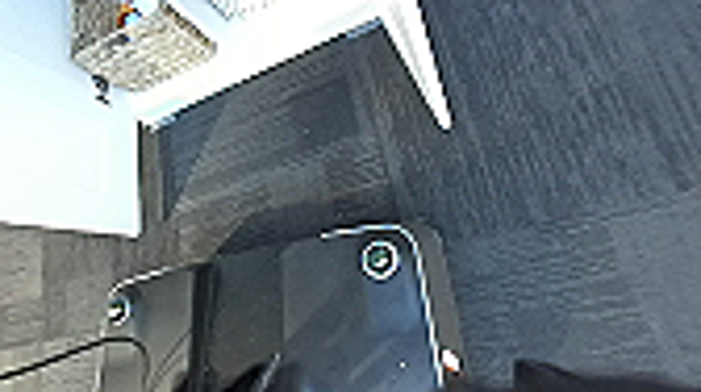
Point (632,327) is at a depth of 63.2cm.
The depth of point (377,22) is 93.6cm.
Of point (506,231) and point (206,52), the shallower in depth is point (506,231).
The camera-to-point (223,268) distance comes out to 71.6cm.
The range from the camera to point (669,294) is 62.4cm.
